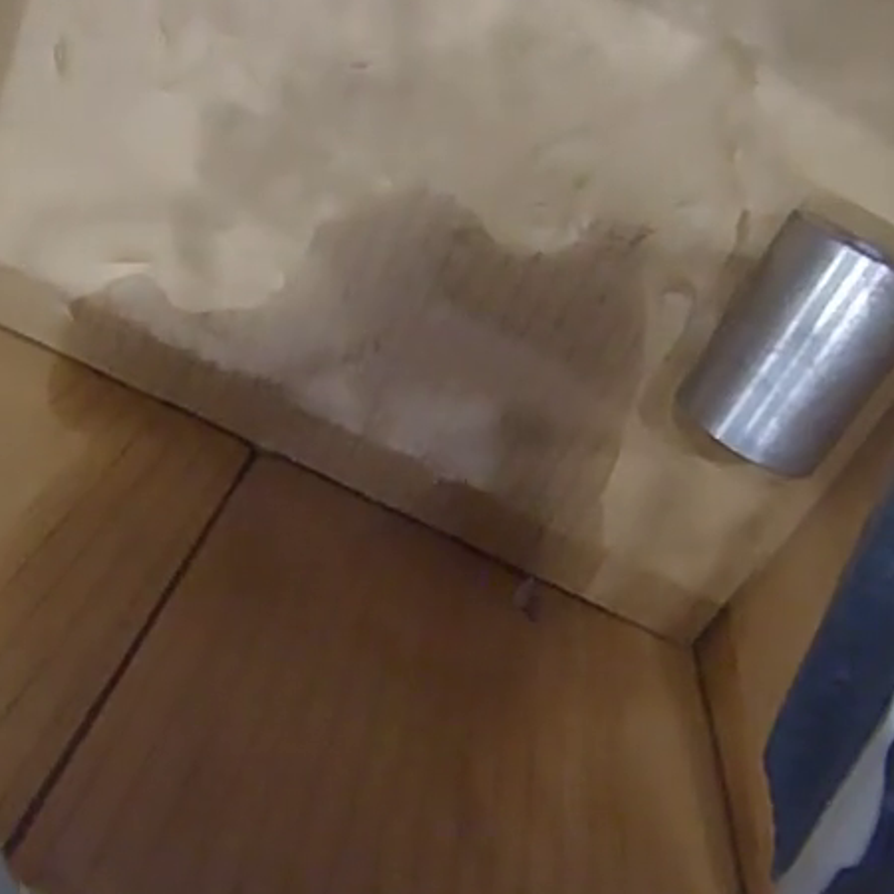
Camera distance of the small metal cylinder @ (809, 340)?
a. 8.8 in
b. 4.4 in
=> a. 8.8 in
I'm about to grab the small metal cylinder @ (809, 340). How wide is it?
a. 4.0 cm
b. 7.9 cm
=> a. 4.0 cm
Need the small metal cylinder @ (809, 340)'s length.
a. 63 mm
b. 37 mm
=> a. 63 mm
